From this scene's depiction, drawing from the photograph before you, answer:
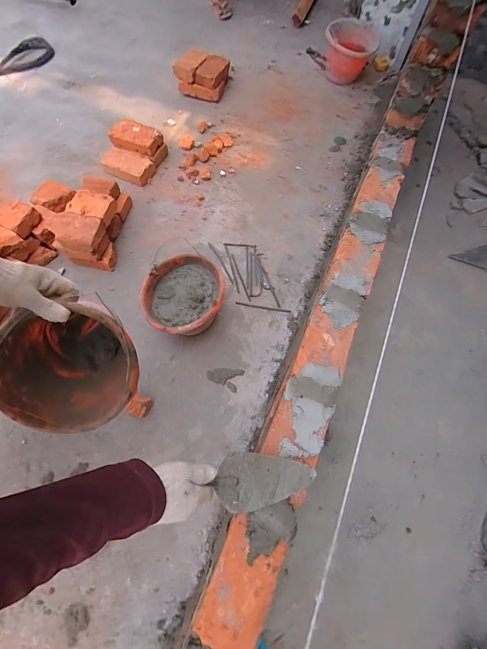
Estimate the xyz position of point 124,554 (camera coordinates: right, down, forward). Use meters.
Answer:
(-0.289, 0.559, 0.717)

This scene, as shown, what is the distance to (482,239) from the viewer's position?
1.080m

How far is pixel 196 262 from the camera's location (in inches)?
35.06

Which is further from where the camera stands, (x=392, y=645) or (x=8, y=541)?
(x=392, y=645)

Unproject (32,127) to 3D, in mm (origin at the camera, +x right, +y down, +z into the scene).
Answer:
(-974, -913, 1364)

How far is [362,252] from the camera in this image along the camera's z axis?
74.5 centimetres

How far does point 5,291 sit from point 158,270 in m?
0.490

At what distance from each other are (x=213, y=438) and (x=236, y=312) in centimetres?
40.0

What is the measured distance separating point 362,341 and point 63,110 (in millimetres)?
1696

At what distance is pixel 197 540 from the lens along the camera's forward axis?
0.728 m

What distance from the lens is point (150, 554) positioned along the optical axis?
0.720 metres

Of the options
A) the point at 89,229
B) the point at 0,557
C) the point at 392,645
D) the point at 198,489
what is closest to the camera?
the point at 0,557

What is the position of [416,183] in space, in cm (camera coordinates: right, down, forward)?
(69.9, -57.1, 119.6)

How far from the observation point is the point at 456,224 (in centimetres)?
111.5

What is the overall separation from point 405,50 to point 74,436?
2162mm

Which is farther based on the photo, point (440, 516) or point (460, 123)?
point (460, 123)

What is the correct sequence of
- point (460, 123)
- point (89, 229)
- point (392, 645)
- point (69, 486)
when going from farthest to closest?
point (460, 123), point (89, 229), point (392, 645), point (69, 486)

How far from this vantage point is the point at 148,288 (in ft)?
2.757

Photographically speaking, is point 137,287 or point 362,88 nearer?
point 137,287

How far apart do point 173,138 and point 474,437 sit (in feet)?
5.037

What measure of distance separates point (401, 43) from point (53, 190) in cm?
174.4

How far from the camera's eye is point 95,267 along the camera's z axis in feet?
3.303

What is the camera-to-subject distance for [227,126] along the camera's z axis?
1.347 metres
